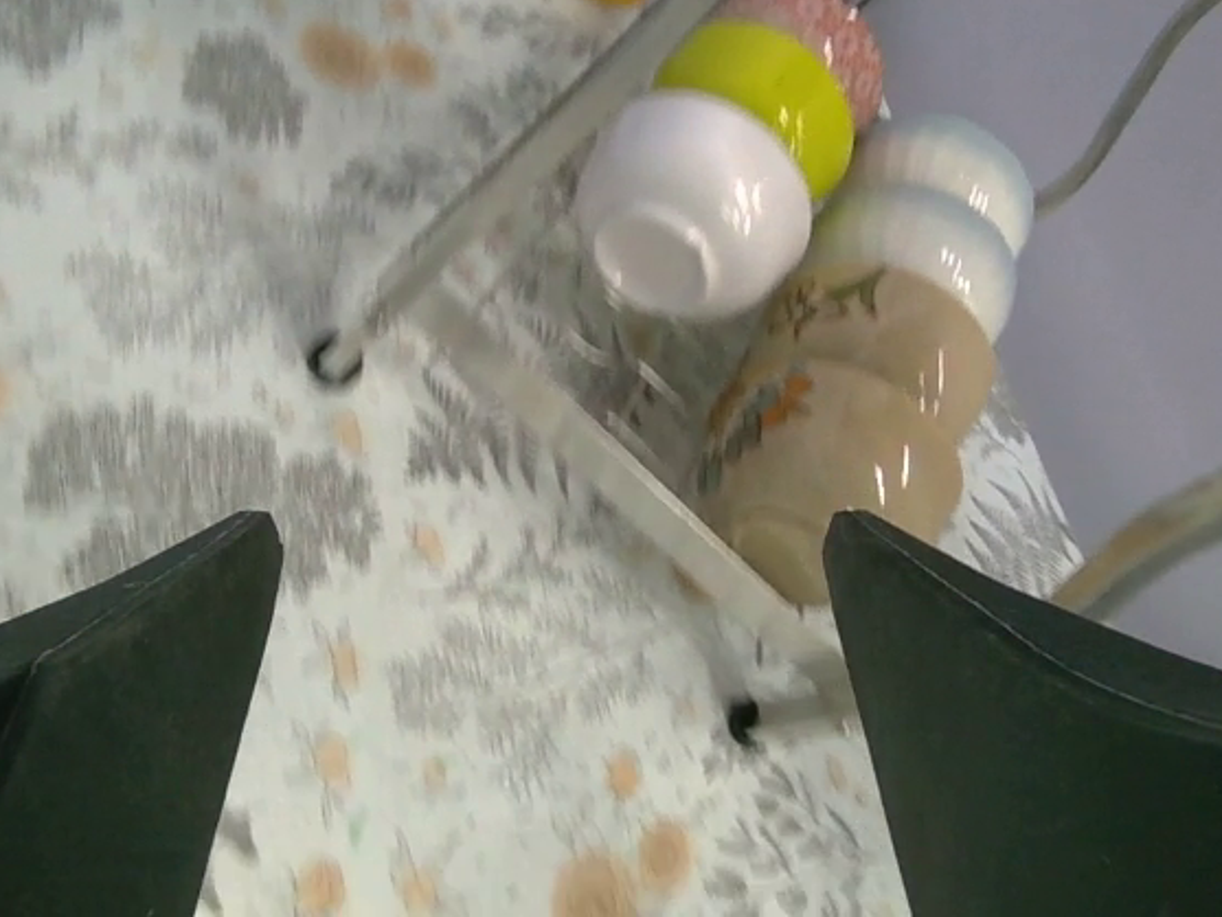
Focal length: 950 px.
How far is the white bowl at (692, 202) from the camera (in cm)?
42.1
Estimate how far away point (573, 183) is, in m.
0.535
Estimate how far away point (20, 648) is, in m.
0.087
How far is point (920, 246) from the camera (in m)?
0.443
